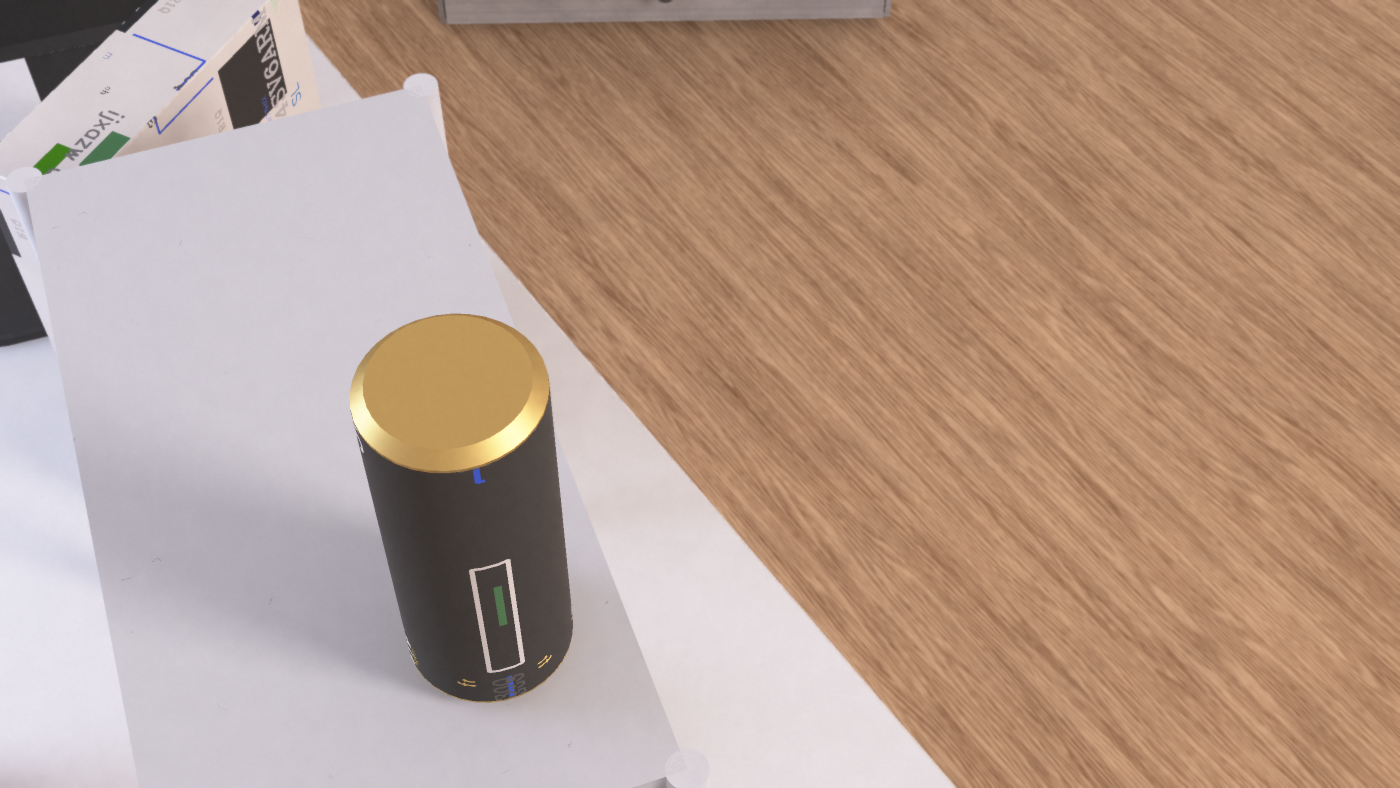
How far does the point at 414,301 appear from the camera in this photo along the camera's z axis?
67.4 centimetres

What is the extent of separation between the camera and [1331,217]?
2.00 metres

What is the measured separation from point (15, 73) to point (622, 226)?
2.785 feet

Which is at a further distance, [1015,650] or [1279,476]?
[1279,476]

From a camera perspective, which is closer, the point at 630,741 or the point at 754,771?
the point at 630,741

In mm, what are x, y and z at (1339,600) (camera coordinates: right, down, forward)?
(599, 193, 1704)

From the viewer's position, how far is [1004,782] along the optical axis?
158.9cm

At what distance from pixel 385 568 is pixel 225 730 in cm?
7.4

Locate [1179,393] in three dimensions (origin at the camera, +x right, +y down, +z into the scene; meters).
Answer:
(0.488, -0.001, 1.852)

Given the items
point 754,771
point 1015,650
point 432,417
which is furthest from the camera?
point 1015,650

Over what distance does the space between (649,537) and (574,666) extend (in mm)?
424

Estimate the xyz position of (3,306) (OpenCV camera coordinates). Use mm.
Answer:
(-418, -52, 1091)

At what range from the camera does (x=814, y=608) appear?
1695mm

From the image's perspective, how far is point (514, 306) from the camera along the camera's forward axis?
3.628 feet

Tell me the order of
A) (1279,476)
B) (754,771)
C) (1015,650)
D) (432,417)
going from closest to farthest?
(432,417) → (754,771) → (1015,650) → (1279,476)

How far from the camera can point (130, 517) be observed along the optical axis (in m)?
0.61

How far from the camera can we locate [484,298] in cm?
67.5

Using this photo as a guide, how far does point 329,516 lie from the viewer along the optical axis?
615mm

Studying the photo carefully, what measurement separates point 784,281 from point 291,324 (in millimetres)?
1300

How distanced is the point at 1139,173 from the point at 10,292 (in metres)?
1.32

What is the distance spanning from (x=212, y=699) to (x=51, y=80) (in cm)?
60.3

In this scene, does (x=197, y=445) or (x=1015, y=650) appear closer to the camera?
(x=197, y=445)

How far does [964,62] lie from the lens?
215.1 cm
